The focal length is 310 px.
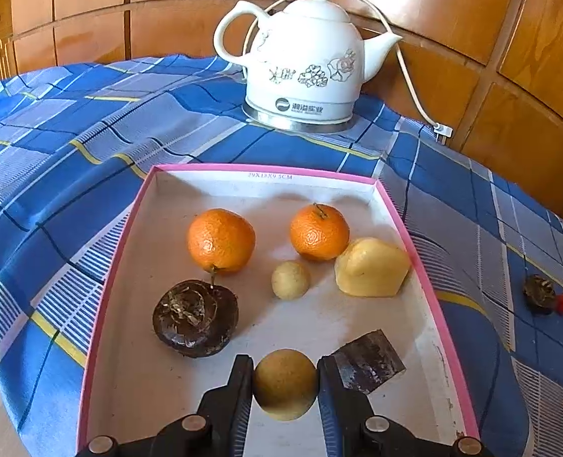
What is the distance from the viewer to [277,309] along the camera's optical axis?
0.18 m

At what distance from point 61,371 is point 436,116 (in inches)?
23.50

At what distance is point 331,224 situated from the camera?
19.7 cm

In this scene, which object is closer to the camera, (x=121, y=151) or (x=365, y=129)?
(x=121, y=151)

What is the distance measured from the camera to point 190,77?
51.6 cm

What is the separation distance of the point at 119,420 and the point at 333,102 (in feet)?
1.23

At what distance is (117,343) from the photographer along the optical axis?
144 mm

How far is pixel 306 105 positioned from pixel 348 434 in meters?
0.35

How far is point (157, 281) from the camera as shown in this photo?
18.3cm

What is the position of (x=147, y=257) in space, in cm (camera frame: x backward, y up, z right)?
(-19.5, -1.7, -9.1)

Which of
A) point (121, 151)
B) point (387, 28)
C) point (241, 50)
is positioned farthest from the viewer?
point (241, 50)

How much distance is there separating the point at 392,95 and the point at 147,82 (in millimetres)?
436

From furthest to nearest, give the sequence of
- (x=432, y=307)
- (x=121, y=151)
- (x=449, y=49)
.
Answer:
(x=449, y=49) → (x=121, y=151) → (x=432, y=307)

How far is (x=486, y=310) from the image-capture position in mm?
211

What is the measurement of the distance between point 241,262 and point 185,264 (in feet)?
0.14

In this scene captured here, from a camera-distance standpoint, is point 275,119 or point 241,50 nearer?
point 275,119

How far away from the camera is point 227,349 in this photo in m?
0.16

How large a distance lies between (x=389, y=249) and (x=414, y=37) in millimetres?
431

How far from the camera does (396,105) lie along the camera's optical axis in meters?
0.49

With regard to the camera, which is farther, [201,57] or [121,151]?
[201,57]

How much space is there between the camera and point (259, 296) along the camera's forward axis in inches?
7.36

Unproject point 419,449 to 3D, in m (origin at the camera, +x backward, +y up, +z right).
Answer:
(-0.060, -0.057, 0.038)

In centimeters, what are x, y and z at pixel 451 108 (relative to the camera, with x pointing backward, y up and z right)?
(-45.1, 22.1, 28.8)
